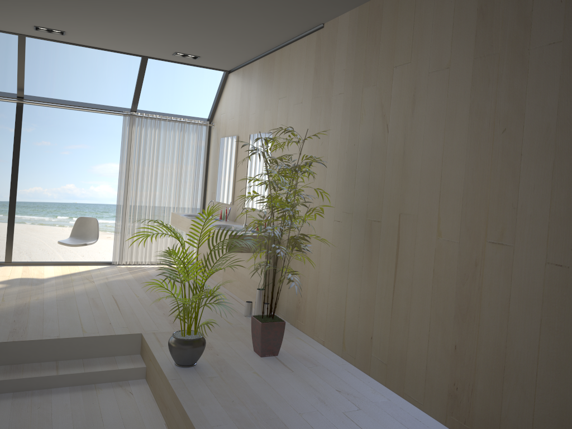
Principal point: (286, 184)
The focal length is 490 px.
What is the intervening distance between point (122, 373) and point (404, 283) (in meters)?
2.19

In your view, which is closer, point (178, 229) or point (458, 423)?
point (458, 423)

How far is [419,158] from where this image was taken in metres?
3.17

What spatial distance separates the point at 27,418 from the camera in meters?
3.06

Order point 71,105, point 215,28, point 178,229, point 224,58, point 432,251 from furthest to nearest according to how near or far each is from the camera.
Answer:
1. point 178,229
2. point 71,105
3. point 224,58
4. point 215,28
5. point 432,251

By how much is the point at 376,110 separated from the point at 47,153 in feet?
47.7

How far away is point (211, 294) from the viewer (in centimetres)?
343

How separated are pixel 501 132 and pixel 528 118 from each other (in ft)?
0.54

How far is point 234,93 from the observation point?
21.1 ft

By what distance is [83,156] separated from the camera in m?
16.0

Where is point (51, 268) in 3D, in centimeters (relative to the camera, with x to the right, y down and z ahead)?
(-297, 106, 625)

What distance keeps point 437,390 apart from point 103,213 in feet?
49.4

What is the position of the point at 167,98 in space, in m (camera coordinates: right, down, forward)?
(-4.02, -2.94, 16.76)

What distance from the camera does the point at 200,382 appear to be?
3149mm

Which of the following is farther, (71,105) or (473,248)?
(71,105)

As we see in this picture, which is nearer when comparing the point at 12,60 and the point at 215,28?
the point at 215,28

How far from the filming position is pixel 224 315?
471 cm

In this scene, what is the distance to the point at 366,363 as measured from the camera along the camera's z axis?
3.53 meters

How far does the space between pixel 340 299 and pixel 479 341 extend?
1.38 metres

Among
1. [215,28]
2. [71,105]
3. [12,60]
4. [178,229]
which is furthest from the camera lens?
[12,60]

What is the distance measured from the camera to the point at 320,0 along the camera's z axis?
3.86 meters

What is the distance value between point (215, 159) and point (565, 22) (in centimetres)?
520

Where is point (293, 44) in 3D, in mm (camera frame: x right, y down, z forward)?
(76, -1402, 4957)
